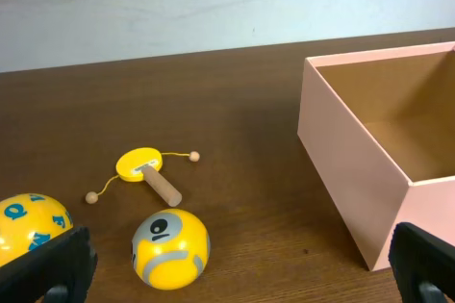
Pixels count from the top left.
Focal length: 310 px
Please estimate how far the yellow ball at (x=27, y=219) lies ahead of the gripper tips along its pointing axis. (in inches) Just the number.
4.0
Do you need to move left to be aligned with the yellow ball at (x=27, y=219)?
Yes.
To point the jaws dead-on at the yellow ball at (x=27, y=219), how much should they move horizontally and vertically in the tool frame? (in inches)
6.2 left and 3.3 down
